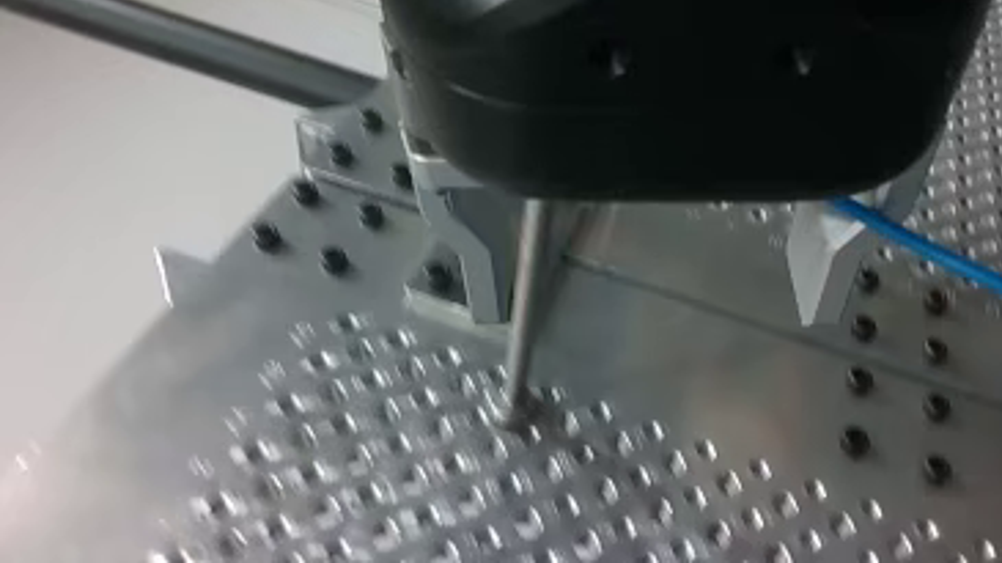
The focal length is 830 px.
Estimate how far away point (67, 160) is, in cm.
137.1
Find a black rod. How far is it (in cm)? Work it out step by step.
Location: (220, 53)
Edge pixels: (174, 64), (189, 20)
Size in the image = sqrt((189 - 174)^2 + (64 - 20)^2) = 46 px
Real size ≈ 2.7 cm
Depth = focal length * real size / size in the image = 830 * 2.7 / 46 = 48.7 cm
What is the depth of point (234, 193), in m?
1.374
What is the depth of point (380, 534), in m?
0.261
